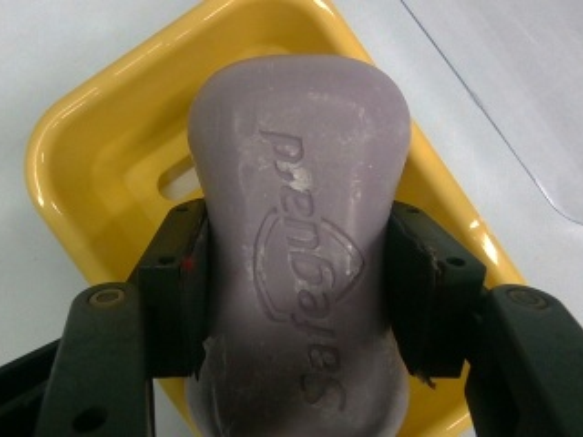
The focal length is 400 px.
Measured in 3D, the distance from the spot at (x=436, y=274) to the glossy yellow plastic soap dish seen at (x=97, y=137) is 9.2 centimeters.
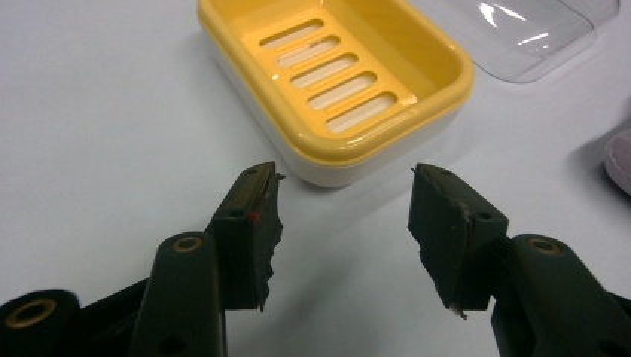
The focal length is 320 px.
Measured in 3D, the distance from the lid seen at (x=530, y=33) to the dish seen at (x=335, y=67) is 13.5 centimeters.
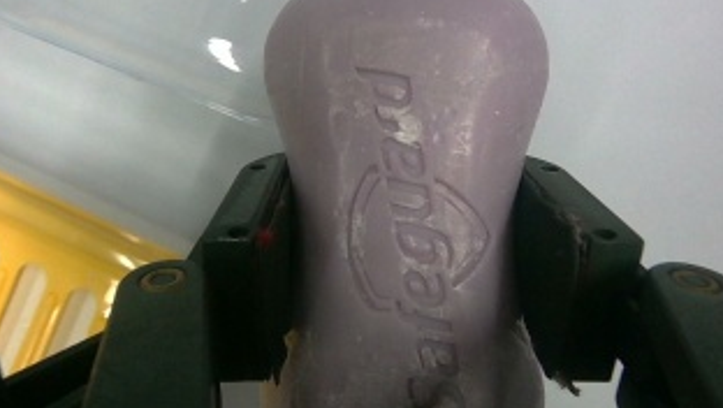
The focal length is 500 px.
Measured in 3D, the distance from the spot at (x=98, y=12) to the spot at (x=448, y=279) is 14.8 centimeters.
